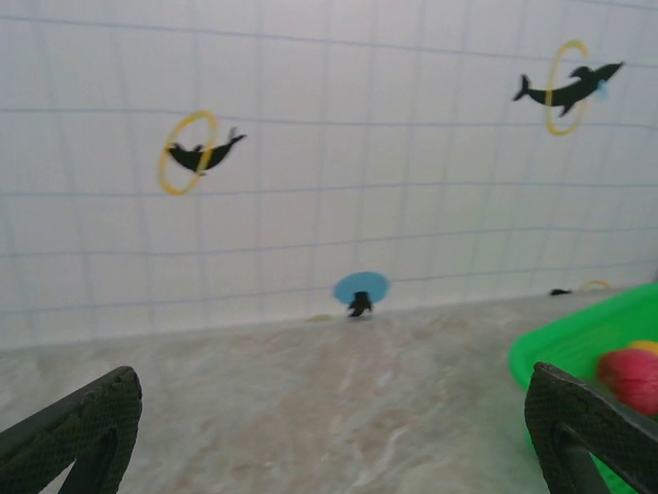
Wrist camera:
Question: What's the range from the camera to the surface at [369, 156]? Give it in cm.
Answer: 54.8 cm

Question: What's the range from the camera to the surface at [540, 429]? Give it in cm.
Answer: 8.9 cm

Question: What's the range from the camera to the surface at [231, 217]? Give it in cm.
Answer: 53.3 cm

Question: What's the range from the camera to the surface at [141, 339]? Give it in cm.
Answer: 54.3 cm

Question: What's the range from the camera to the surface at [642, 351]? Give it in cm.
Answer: 42.9 cm

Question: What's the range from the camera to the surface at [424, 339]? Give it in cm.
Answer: 56.2 cm

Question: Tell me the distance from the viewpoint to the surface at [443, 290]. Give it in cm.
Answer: 67.1 cm

